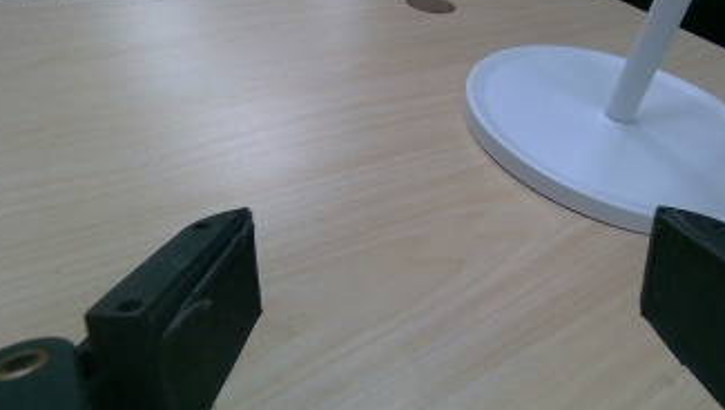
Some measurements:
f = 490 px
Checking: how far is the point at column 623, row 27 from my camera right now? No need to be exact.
47cm
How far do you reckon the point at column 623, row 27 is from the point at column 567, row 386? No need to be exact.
43cm
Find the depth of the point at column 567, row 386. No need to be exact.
18cm
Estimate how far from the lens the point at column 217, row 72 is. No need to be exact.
33cm
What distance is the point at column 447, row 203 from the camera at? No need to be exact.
25cm
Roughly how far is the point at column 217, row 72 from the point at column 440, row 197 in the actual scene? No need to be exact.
18cm
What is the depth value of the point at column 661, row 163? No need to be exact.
27cm
